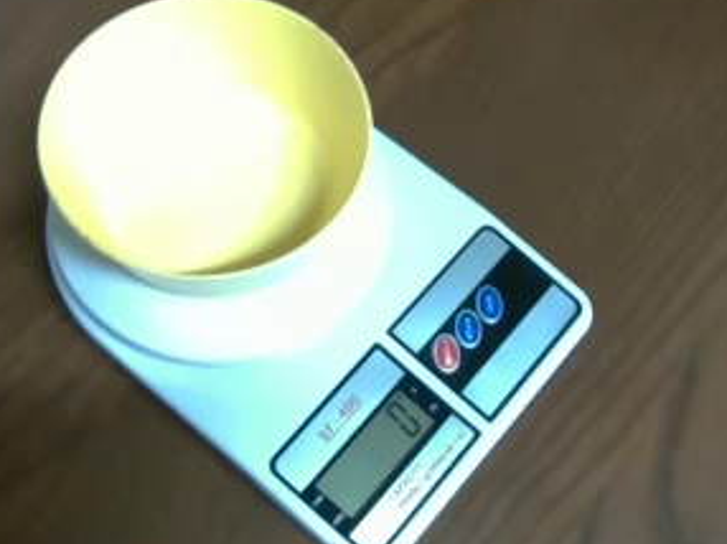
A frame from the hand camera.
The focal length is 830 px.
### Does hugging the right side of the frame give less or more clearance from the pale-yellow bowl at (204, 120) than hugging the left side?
More.

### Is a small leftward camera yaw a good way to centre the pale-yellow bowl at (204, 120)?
Yes.

